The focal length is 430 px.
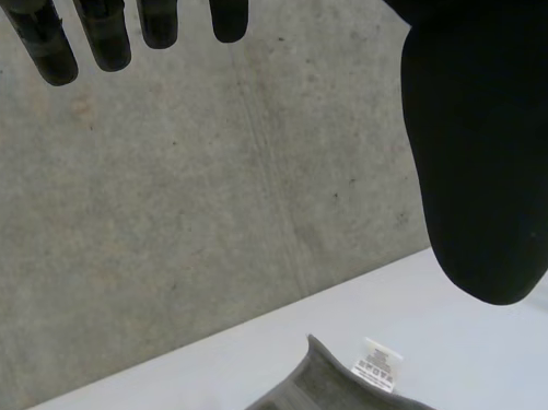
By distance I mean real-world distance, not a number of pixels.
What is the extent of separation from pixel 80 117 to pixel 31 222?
17.1 centimetres

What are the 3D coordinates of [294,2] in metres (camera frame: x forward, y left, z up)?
(0.686, -0.033, 0.325)

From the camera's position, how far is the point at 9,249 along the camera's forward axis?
1.981 ft

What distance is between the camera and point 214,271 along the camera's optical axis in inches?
27.62

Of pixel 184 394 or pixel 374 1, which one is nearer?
pixel 184 394

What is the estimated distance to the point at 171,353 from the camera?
688 mm

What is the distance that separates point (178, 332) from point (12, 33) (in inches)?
20.20

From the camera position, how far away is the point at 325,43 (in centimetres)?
70.9

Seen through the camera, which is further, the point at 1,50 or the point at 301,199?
the point at 301,199

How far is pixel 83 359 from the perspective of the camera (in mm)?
655

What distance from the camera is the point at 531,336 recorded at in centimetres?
50.6

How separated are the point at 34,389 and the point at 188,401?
27.7 centimetres

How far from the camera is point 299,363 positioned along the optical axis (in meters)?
0.575

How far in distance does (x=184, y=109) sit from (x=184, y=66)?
0.066 m

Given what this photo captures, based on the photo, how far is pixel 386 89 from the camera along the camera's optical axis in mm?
752

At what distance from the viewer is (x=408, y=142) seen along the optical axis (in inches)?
30.64

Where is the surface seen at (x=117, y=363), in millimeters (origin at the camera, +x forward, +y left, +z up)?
(671, 250, -254)

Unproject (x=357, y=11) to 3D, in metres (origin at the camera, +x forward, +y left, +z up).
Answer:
(0.719, -0.137, 0.323)

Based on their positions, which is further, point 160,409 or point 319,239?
point 319,239

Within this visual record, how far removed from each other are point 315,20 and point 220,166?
0.285 m

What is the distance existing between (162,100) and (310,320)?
409 millimetres
